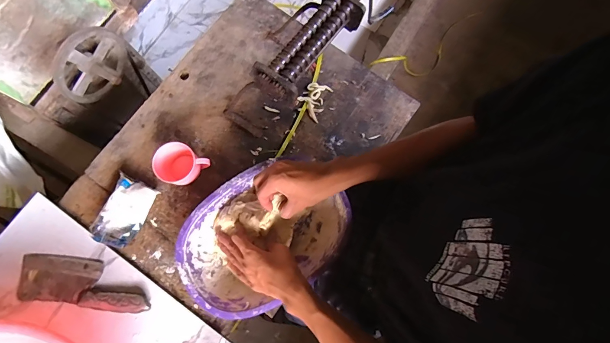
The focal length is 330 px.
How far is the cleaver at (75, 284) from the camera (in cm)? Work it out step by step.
Opposite edges: (16, 289), (150, 305)
Real span ≈ 24.4 cm
Apparent span = √((150 - 16)² + (305 - 289)²) = 135 px
Distance from the camera = focal length · real span / apparent span = 330 · 24.4 / 135 = 59.6 cm
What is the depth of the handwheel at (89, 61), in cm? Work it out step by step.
Opposite edges: (89, 26), (89, 104)
Real span ≈ 19.8 cm
Apparent span = 104 - 26 = 78 px
Distance from the camera = focal length · real span / apparent span = 330 · 19.8 / 78 = 83.8 cm
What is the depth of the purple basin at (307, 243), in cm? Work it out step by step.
Opposite edges: (192, 298), (344, 192)
Real span ≈ 33.2 cm
Apparent span = √((344 - 192)² + (298 - 192)²) = 185 px
Distance from the camera = focal length · real span / apparent span = 330 · 33.2 / 185 = 59.2 cm
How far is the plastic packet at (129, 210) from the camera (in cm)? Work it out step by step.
Opposite edges: (140, 181), (106, 245)
Real span ≈ 13.6 cm
Apparent span = √((140 - 106)² + (245 - 181)²) = 72 px
Distance from the camera = focal length · real span / apparent span = 330 · 13.6 / 72 = 62.3 cm
